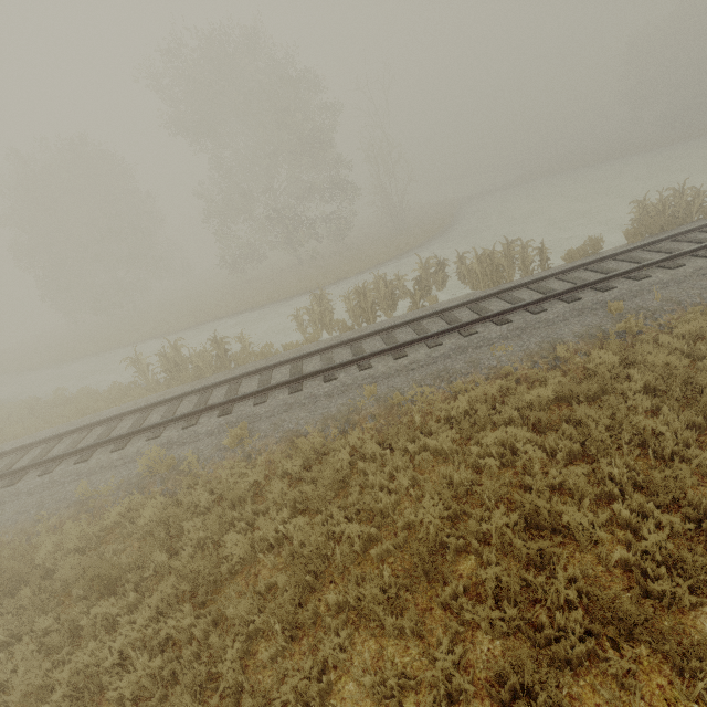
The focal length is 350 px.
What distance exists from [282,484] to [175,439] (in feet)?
13.5

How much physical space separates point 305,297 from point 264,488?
54.2ft

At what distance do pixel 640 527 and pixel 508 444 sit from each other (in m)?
2.18

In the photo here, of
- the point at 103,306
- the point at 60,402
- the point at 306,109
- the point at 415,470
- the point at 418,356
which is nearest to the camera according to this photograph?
the point at 415,470

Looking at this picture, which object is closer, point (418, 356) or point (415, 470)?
point (415, 470)

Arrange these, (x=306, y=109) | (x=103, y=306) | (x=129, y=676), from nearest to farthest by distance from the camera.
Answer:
(x=129, y=676) → (x=306, y=109) → (x=103, y=306)

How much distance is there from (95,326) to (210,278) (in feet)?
46.6

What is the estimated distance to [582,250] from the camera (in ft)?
44.4

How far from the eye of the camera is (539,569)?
4.59 m

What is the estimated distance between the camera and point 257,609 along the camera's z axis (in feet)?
16.6

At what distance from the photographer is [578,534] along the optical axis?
15.0 feet

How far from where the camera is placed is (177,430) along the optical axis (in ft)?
31.1

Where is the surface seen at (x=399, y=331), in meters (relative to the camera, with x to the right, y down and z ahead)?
(1.45, -0.68, 11.17)

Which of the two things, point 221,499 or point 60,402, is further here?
point 60,402

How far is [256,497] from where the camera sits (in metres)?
7.31

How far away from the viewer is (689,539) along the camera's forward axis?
4.41 meters

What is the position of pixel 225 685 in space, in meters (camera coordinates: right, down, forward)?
(-1.50, 3.90, 4.15)

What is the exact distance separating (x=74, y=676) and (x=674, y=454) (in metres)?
8.95

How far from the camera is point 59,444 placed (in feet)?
35.7

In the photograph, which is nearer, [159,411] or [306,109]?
[159,411]

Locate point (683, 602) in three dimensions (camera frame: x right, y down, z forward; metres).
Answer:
(3.43, 2.59, 3.67)
